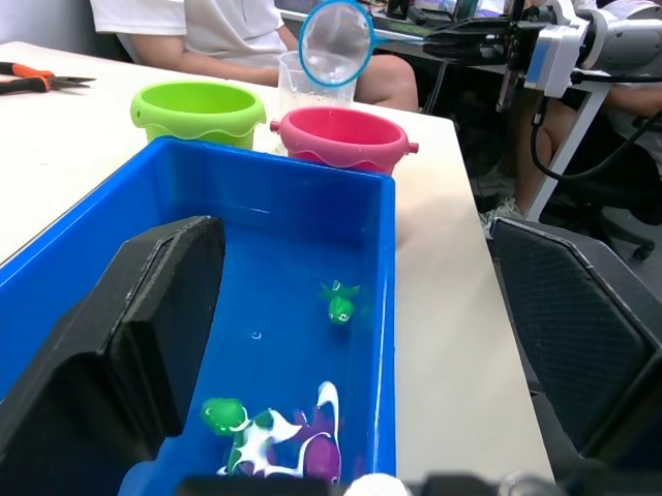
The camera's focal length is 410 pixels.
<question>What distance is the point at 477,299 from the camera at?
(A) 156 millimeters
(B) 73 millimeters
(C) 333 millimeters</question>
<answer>(C) 333 millimeters</answer>
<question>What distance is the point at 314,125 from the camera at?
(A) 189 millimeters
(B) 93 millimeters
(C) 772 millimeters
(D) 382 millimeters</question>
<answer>(D) 382 millimeters</answer>
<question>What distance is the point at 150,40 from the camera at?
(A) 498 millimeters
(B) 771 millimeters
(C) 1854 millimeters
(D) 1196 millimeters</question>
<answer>(B) 771 millimeters</answer>
